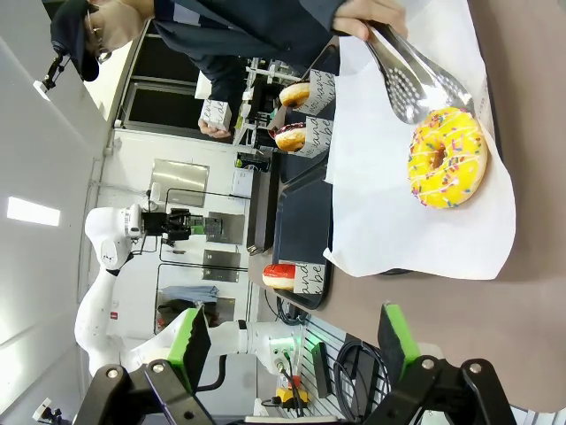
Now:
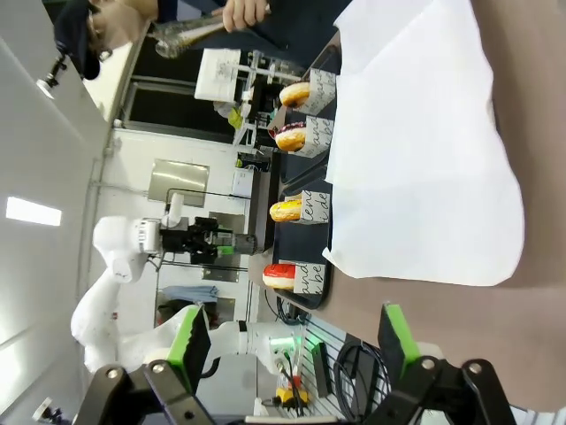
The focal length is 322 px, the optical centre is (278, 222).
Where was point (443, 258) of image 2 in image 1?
[442, 257]
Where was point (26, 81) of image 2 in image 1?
[25, 81]
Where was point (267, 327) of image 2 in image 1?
[267, 327]
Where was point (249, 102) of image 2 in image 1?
[249, 102]
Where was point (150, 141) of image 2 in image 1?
[150, 141]
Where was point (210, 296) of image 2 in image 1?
[210, 296]
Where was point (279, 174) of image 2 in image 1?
[278, 174]
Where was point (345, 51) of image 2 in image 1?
[343, 52]
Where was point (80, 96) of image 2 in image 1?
[80, 96]
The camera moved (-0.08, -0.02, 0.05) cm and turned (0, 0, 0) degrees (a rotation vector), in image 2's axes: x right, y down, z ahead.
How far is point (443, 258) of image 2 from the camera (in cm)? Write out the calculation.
Same point in image 1: (442, 257)
Lens distortion: too large to triangulate
Depth ≈ 25.2 cm
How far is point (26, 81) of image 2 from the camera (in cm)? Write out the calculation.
Same point in image 1: (25, 81)
Lens distortion: too large to triangulate
Depth ≈ 140.3 cm
